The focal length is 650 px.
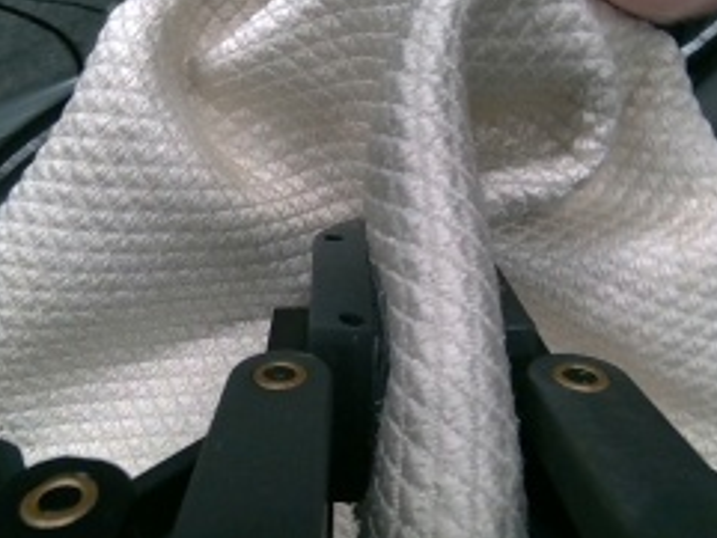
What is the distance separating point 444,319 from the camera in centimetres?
8.2

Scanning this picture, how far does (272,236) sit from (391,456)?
0.081 m

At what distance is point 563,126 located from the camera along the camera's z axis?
0.147 meters

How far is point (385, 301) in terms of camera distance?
0.291 ft

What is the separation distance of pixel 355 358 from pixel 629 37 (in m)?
0.117

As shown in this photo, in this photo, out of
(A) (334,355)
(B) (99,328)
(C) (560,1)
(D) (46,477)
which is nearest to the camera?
(D) (46,477)

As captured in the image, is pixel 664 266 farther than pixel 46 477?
Yes

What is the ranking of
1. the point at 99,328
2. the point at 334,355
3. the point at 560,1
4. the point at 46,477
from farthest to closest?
1. the point at 99,328
2. the point at 560,1
3. the point at 334,355
4. the point at 46,477

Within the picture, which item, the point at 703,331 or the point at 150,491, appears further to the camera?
the point at 703,331

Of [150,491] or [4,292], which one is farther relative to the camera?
[4,292]

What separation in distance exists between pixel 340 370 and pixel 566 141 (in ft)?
0.306

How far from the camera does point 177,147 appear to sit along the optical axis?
12.7cm

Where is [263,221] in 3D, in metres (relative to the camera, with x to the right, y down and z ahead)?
(-0.021, -0.011, 0.144)

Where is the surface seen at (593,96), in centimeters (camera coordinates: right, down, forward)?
(5.1, -3.8, 14.1)

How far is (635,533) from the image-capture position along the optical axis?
5.3cm

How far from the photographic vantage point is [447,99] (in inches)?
3.66

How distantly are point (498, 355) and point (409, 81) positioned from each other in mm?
41

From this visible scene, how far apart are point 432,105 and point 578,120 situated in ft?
0.222

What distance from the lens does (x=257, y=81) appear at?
0.132 metres

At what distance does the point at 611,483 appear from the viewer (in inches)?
2.33

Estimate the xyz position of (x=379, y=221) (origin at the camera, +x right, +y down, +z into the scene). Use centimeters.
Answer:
(0.3, -0.7, 9.3)

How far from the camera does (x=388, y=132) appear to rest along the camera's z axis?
9.3cm
